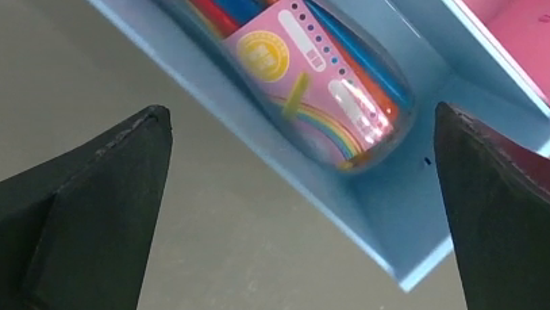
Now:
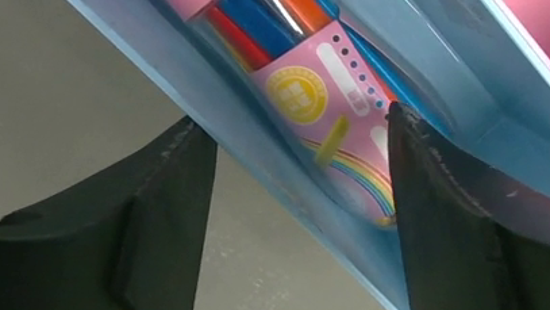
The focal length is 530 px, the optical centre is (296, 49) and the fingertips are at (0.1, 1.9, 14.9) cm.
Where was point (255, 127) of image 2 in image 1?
[228, 86]
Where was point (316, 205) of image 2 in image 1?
[286, 155]
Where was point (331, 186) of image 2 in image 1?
[298, 136]
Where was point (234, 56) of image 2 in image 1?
[207, 25]
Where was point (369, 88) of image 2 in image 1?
[325, 47]
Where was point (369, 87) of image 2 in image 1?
[325, 46]
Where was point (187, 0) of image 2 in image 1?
out of view
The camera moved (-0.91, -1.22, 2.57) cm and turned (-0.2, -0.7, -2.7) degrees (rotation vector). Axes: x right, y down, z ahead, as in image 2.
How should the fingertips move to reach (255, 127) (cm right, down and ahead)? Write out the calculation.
Same point in image 1: (228, 86)
Lens distortion: small
With the camera's turn undone = (228, 86) rotated by (0.2, 0.7, 2.7) degrees = (233, 81)
Parallax in y = 81 - 127 = -46 px
Pixels from centre = 81 - 49 = 32 px
Depth = (focal length * move down - pixels from centre * move ahead) / parallax = (530 * (-1.22) - 32 * 2.57) / (-46) = (-646.6 - 82.24) / (-46) = -728.84 / (-46) = 15.8 cm
Right of the camera = (x - centre x) * depth / focal length = (255 - 296) * 15.8 / 530 = -1.2 cm
Down from the camera = (y - centre y) * depth / focal length = (127 - 49) * 15.8 / 530 = 2.3 cm
Offset = (right, down, depth) - fingertips = (-1.2, 2.3, 15.8) - (0.1, 1.9, 14.9) = (-1.3, 0.4, 0.9) cm
Between the fingers? yes
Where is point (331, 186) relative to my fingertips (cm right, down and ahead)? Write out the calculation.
Same point in image 1: (298, 136)
Lens distortion: small
With the camera's turn undone = (298, 136) rotated by (0.2, 0.7, 2.7) degrees = (300, 134)
Parallax in y = 134 - 186 = -52 px
Pixels from centre = 134 - 49 = 85 px
Depth = (focal length * move down - pixels from centre * move ahead) / parallax = (530 * (-1.22) - 85 * 2.57) / (-52) = (-646.6 - 218.45) / (-52) = -865.05 / (-52) = 16.6 cm
Right of the camera = (x - centre x) * depth / focal length = (331 - 296) * 16.6 / 530 = 1.1 cm
Down from the camera = (y - centre y) * depth / focal length = (186 - 49) * 16.6 / 530 = 4.3 cm
Offset = (right, down, depth) - fingertips = (1.1, 4.3, 16.6) - (0.1, 1.9, 14.9) = (1.0, 2.4, 1.7) cm
Between the fingers? no
